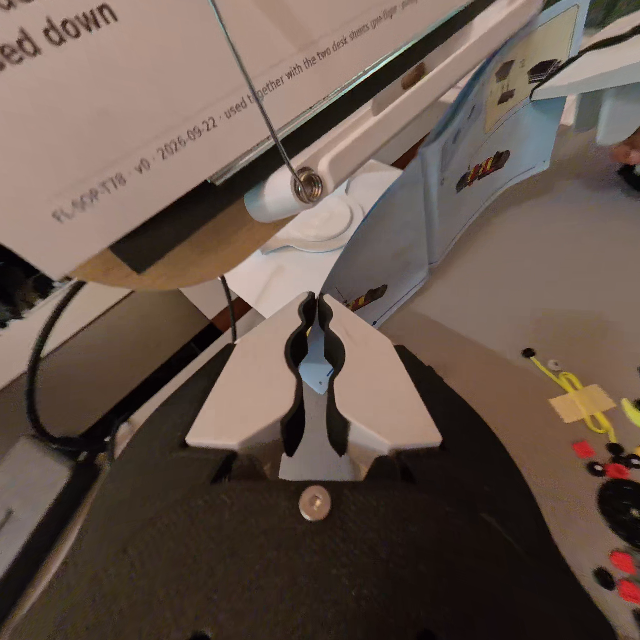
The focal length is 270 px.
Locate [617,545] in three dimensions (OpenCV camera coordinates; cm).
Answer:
(15.5, 11.7, 14.0)

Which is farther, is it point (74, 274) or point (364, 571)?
point (74, 274)

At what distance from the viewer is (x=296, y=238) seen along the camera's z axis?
265 millimetres

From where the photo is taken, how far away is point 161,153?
72 mm

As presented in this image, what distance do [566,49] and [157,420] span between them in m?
0.284

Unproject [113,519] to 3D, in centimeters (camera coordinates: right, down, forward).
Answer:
(-3.9, 3.8, 5.1)

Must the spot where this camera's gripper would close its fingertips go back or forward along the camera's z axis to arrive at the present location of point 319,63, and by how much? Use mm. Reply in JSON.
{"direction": "back", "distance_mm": 63}

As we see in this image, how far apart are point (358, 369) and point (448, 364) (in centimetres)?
14.0

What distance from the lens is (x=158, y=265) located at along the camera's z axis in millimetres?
89

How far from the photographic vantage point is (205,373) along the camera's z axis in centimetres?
8.4

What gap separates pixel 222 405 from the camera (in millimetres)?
73

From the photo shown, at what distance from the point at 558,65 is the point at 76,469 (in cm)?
40.2

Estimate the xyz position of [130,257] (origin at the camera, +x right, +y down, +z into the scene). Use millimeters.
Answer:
(-54, -18, 76)

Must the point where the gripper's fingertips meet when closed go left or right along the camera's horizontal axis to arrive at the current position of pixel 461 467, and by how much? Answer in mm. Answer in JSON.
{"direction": "right", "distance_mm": 32}

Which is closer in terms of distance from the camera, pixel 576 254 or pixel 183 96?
pixel 183 96

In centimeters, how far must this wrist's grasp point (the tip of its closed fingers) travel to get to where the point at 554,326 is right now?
18.3

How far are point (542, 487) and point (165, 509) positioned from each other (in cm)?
20.1

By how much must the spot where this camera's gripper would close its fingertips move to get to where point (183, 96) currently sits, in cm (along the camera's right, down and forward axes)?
(-3.6, -4.5, -8.1)

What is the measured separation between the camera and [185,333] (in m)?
0.240

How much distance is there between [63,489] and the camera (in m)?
0.172

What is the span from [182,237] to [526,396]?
0.721 feet

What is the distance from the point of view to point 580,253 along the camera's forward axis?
0.227m

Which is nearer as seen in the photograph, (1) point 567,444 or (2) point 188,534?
(2) point 188,534

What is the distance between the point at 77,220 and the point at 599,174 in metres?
0.410

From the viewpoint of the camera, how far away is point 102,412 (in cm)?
21.5

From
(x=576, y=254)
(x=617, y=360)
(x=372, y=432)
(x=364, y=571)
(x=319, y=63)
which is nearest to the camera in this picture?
(x=364, y=571)

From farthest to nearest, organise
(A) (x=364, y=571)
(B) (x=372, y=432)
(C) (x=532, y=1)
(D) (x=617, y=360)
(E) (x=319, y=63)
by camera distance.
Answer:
(D) (x=617, y=360) > (C) (x=532, y=1) > (E) (x=319, y=63) > (B) (x=372, y=432) > (A) (x=364, y=571)
